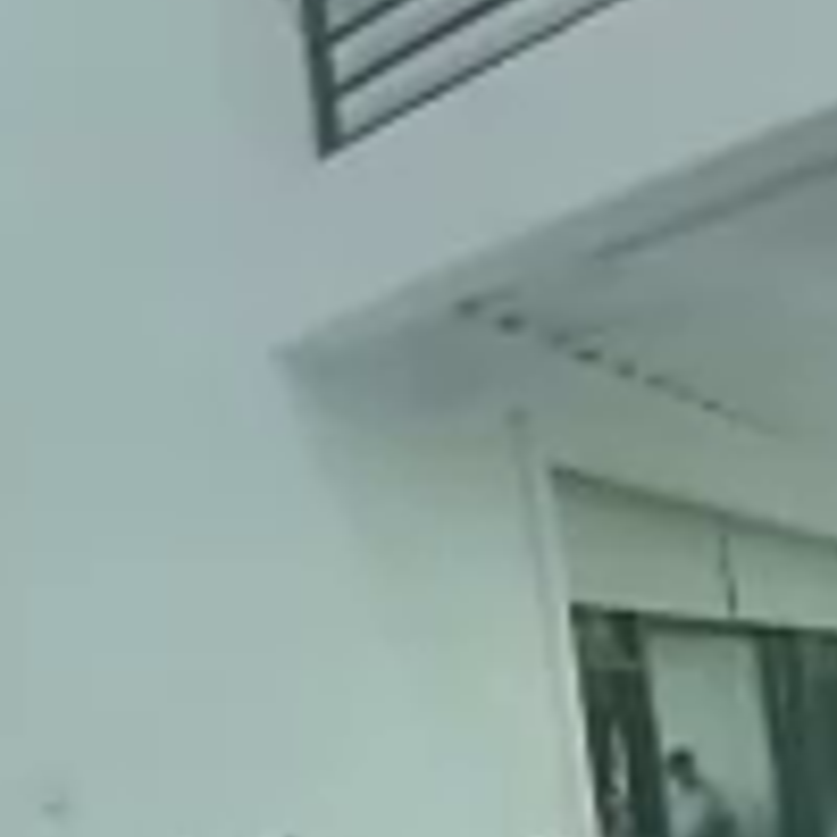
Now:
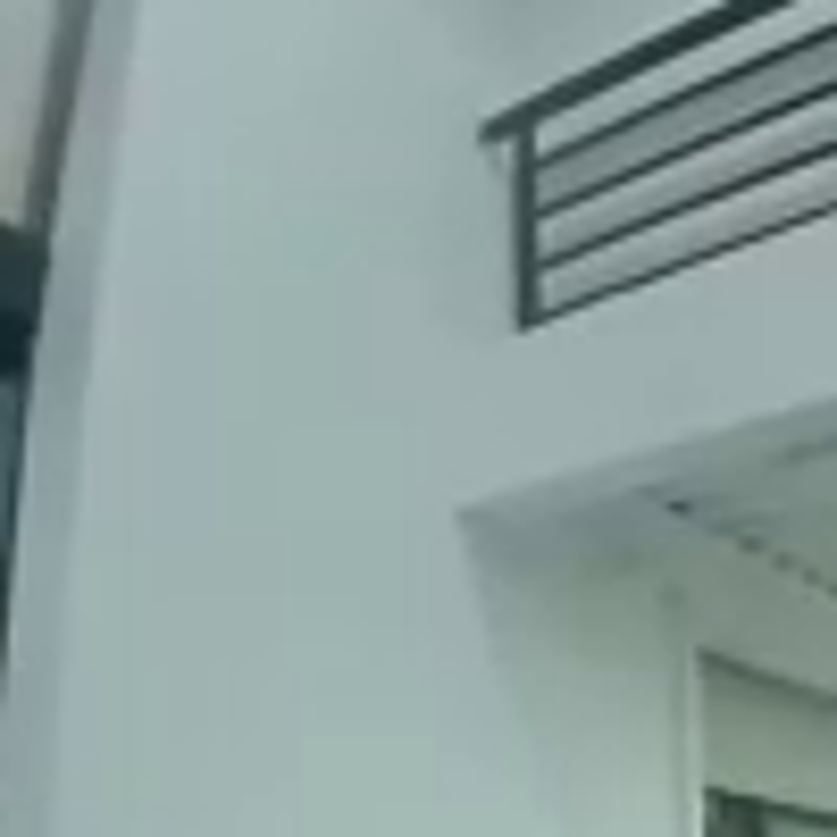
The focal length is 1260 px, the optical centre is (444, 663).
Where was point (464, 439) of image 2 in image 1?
[276, 275]
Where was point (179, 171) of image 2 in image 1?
out of view
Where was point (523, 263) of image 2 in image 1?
[319, 90]
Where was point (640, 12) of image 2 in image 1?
out of view
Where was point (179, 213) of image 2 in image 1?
out of view
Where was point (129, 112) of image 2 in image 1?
out of view
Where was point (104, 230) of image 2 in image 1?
out of view
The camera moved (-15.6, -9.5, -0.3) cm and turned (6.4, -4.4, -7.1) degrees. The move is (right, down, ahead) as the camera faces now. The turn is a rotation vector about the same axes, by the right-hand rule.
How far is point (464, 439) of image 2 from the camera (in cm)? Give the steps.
In image 1: (276, 275)
Lens distortion: too large to triangulate
Depth ≈ 390.4 cm
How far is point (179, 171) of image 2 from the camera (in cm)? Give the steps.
In image 1: out of view, so can't triangulate
Depth ≈ 323.8 cm
